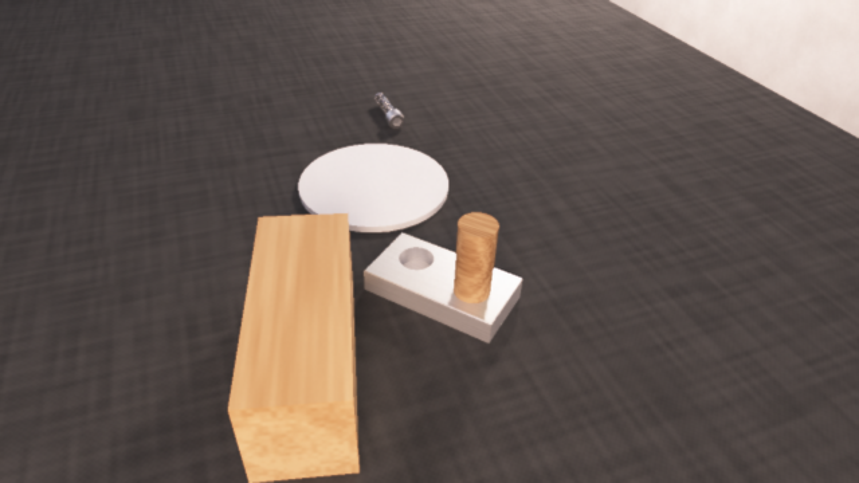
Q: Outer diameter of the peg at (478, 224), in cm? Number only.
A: 2
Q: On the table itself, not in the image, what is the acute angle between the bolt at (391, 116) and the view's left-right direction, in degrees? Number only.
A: 69
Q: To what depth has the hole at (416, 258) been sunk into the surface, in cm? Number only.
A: 1
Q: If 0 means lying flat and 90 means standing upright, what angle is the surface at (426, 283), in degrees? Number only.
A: 0
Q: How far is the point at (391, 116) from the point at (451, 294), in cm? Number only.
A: 19
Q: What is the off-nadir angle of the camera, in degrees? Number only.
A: 51
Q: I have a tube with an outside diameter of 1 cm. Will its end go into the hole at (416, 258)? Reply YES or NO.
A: YES.
